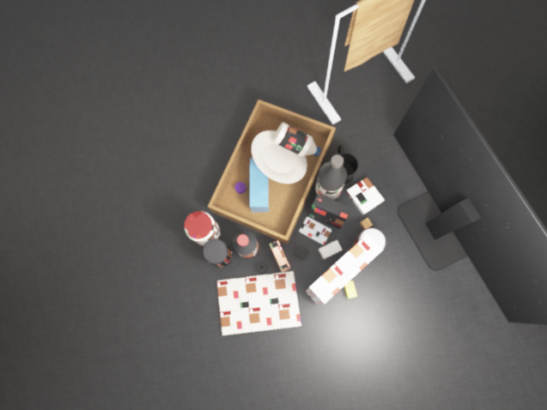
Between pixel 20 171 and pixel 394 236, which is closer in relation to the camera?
pixel 394 236

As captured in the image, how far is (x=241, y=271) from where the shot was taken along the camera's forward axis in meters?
1.313

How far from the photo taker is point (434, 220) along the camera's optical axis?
1241 millimetres

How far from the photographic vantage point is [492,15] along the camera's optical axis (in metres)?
1.483

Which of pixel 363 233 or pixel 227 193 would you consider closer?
pixel 363 233

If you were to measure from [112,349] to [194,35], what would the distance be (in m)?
1.088

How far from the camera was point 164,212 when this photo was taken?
1366 mm

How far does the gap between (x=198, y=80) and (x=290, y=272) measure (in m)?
0.727

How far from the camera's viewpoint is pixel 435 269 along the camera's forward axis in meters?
1.286

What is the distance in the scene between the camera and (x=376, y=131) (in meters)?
1.403

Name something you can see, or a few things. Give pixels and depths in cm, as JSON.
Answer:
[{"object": "plate", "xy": [277, 159], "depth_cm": 131.8}, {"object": "box", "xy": [365, 195], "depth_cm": 132.7}, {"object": "jar", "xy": [201, 227], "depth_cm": 120.6}]

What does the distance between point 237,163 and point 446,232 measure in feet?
2.145

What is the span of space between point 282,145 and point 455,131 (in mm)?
499

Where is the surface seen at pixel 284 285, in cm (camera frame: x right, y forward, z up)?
(3.2, 129.0, -24.1)

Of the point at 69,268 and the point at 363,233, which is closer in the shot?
the point at 363,233

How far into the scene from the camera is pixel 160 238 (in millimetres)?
1346

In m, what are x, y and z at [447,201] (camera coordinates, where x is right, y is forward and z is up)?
(0.463, 1.174, 0.008)

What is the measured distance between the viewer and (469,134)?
93.5 centimetres
